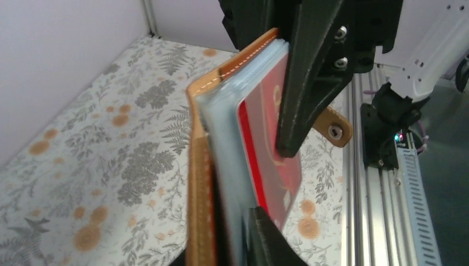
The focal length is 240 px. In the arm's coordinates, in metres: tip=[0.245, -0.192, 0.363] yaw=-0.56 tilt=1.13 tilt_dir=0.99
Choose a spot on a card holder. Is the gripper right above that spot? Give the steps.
Card holder: at (202, 249)
Spot straight below the gripper: (240, 219)
Offset right in the picture ≈ -0.011 m
Offset up in the picture ≈ -0.019 m
Picture right, in the arm's axes = (cos(yaw), sin(yaw)) = (cos(-0.56), sin(-0.56)) = (0.847, -0.531)
Picture up, in the arm's axes = (-sin(yaw), cos(yaw)) = (0.531, 0.847)
Move = offset right × picture right + offset up × picture up = -0.011 × (0.847, -0.531) + (-0.019) × (0.531, 0.847) = (-0.019, -0.010) m
Target = tip + move = (0.245, -0.192) + (-0.019, -0.010) = (0.226, -0.202) m
Distance to move = √((-0.019)² + (-0.010)²) = 0.021 m
Lined up (within 0.02 m)? 0.021 ≥ 0.02, so no
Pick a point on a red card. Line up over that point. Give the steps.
Red card: at (276, 171)
Spot straight below the gripper: (240, 219)
Offset right in the picture ≈ 0.017 m
Offset up in the picture ≈ 0.024 m
Picture right, in the arm's axes = (cos(yaw), sin(yaw)) = (cos(-0.56), sin(-0.56)) = (0.847, -0.531)
Picture up, in the arm's axes = (-sin(yaw), cos(yaw)) = (0.531, 0.847)
Move = offset right × picture right + offset up × picture up = 0.017 × (0.847, -0.531) + 0.024 × (0.531, 0.847) = (0.027, 0.011) m
Target = tip + move = (0.245, -0.192) + (0.027, 0.011) = (0.272, -0.181) m
Distance to move = √(0.027² + 0.011²) = 0.029 m
Lined up before the move (within 0.02 m)? 0.029 ≥ 0.02, so no
